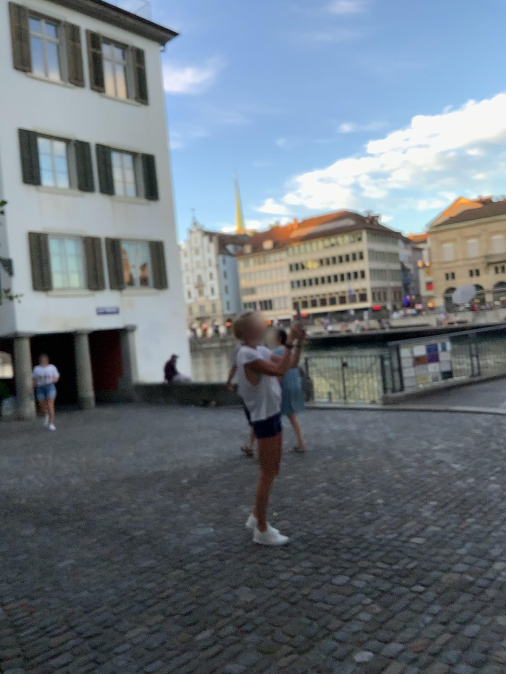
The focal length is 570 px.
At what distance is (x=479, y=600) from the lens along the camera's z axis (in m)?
2.96

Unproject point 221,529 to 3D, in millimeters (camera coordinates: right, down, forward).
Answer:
(-230, 1508, 4297)

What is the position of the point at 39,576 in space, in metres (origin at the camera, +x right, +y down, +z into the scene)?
(-1.43, 1.67, 3.84)

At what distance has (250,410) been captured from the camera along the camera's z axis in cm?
397

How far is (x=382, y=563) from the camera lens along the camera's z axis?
11.4 feet

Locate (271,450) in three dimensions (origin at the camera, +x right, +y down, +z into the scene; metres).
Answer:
(0.14, 0.84, 3.94)

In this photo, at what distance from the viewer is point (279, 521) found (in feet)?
14.1

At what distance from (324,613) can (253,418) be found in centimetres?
137

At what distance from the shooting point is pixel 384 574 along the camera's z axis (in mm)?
3340

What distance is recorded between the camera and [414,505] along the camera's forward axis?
4520 mm

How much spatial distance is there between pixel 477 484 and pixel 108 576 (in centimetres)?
318

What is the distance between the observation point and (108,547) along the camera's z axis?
4.21 meters

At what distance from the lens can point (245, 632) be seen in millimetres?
2838

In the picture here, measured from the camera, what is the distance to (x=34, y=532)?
4.78 metres
